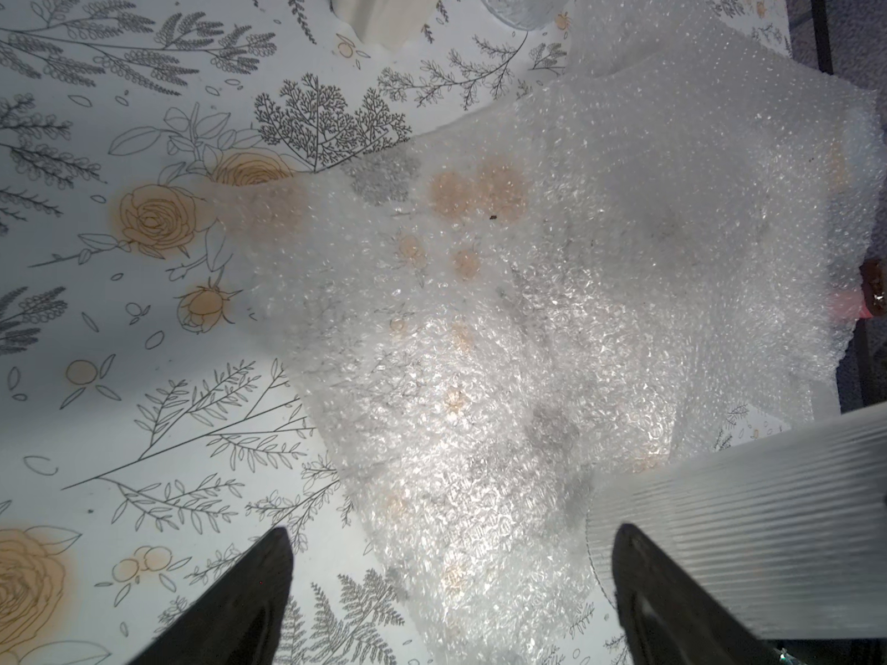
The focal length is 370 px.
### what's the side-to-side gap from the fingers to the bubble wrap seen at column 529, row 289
56 millimetres to the right

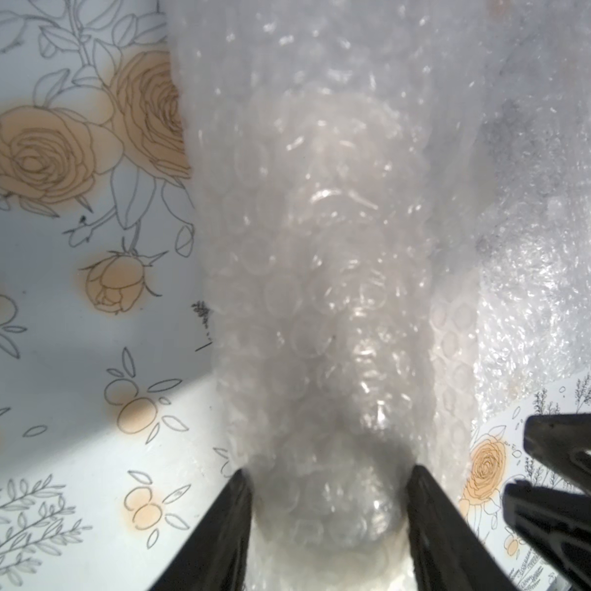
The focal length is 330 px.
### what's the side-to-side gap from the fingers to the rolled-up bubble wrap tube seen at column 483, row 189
85 millimetres to the right

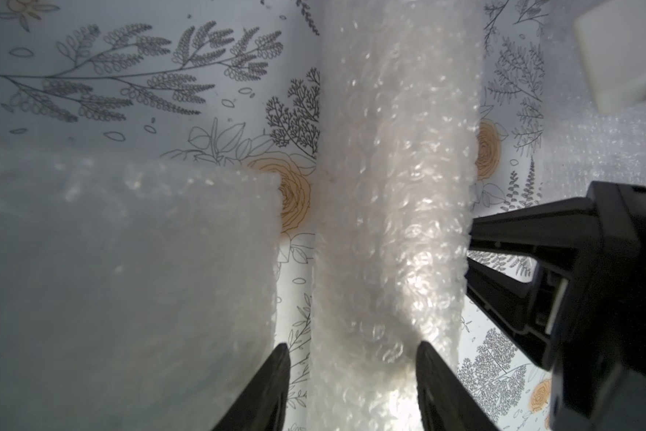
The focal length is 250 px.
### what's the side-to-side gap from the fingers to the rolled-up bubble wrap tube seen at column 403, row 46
19 millimetres to the right

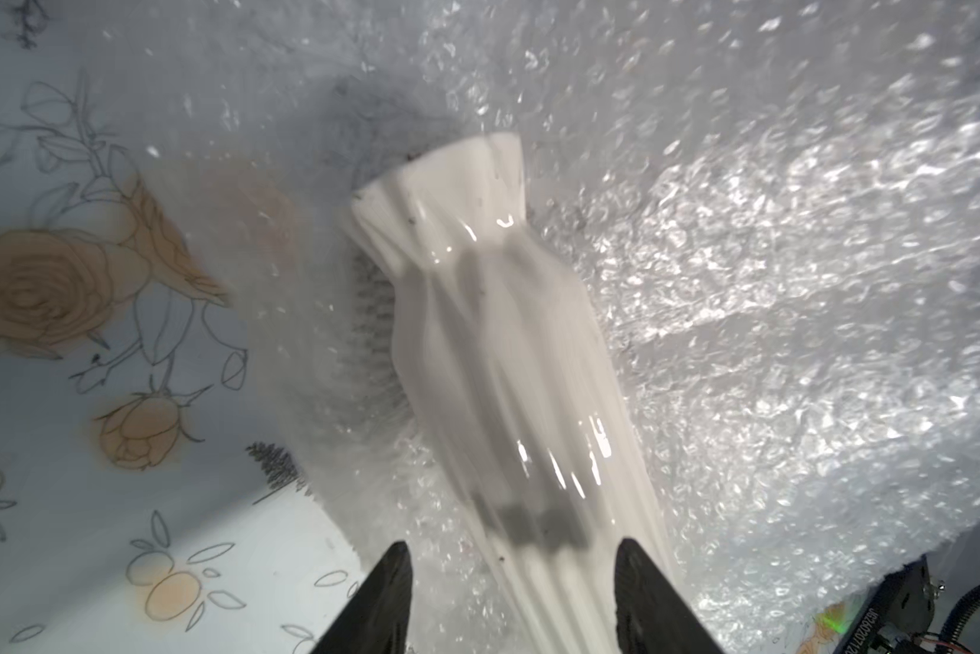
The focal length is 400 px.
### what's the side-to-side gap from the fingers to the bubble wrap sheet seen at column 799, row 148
80 millimetres to the right

